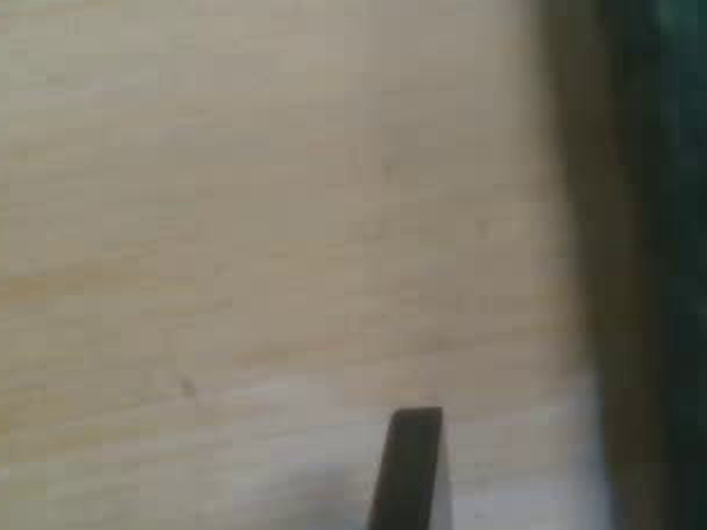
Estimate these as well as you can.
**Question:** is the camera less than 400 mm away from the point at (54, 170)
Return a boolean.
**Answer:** True

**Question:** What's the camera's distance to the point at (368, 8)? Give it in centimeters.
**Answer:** 22.6

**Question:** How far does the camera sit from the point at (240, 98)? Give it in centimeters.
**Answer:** 22.6

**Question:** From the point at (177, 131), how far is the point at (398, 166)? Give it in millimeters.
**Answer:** 35

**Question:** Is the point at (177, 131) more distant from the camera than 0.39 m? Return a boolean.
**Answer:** False

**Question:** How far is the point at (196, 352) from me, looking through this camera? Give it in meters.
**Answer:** 0.222

